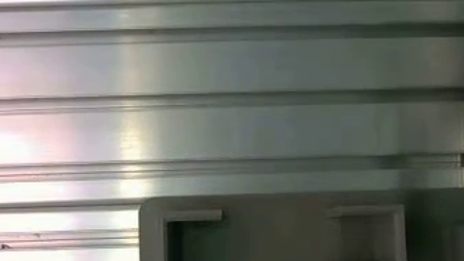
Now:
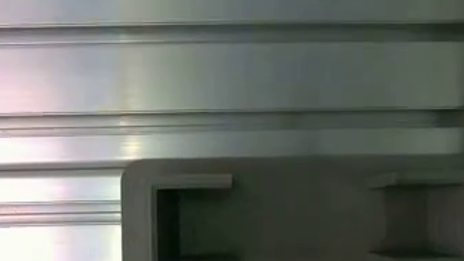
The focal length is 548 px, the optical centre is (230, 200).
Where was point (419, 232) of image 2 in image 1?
[367, 250]
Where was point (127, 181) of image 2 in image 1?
[143, 214]
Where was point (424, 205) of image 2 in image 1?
[371, 229]
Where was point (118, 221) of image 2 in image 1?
[136, 244]
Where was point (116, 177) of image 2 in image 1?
[135, 211]
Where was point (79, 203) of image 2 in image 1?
[106, 231]
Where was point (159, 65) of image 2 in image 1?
[166, 125]
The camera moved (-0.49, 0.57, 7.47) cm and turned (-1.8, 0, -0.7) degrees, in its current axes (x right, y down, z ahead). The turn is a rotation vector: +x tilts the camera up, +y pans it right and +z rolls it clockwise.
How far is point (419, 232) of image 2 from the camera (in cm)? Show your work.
In image 1: (367, 250)
Lens distortion: small
Without the rotation = (367, 250) rotated by (1.8, 0, 0.7) degrees = (366, 234)
Disparity in x = 366 - 419 = -53 px
Pixels from centre = 366 - 230 = 136 px
Depth = (focal length × move right - pixels from centre × move ahead) / disparity = (548 × (-0.49) - 136 × 7.47) / (-53) = (-268.52 - 1015.92) / (-53) = -1284.44 / (-53) = 24.2 cm
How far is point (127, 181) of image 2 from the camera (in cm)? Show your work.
In image 1: (143, 214)
Lens distortion: small
Without the rotation = (143, 214) rotated by (1.8, 0, 0.7) degrees = (143, 196)
Disparity in x = 143 - 127 = 16 px
Pixels from centre = 143 - 230 = -87 px
Depth = (focal length × move right - pixels from centre × move ahead) / disparity = (548 × (-0.49) - (-87) × 7.47) / 16 = (-268.52 - (-649.89)) / 16 = 381.37 / 16 = 23.8 cm
